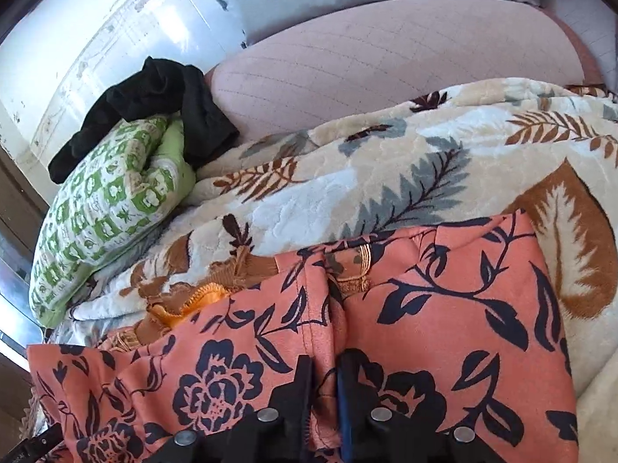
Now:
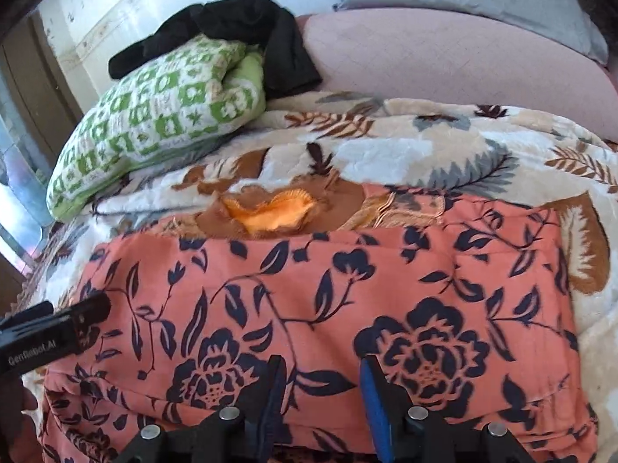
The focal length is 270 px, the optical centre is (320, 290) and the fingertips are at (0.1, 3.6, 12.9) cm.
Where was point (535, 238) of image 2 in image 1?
[498, 270]
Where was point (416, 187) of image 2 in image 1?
[336, 241]
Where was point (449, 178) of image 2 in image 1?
[382, 209]
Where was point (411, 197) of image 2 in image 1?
[331, 257]
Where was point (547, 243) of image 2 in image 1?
[518, 271]
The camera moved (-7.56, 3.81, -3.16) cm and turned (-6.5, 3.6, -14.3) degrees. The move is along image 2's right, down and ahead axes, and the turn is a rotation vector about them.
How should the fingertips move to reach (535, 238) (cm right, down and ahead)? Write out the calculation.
Same point in image 1: (498, 270)
Lens distortion: too large to triangulate
Depth: about 15.3 cm
Right of the camera: about 16.2 cm
Down from the camera: about -4.0 cm
Offset = (right, down, depth) - fingertips = (16.2, -4.0, 15.3) - (0.1, 3.6, 12.9) = (16.1, -7.6, 2.4) cm
Between the fingers? no
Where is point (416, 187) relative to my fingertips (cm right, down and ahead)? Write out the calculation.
Same point in image 1: (336, 241)
Lens distortion: too large to triangulate
Depth: about 21.9 cm
Right of the camera: about 8.6 cm
Down from the camera: about -9.3 cm
Offset = (right, down, depth) - fingertips = (8.6, -9.3, 21.9) - (0.1, 3.6, 12.9) = (8.5, -12.9, 9.0) cm
Between the fingers? no
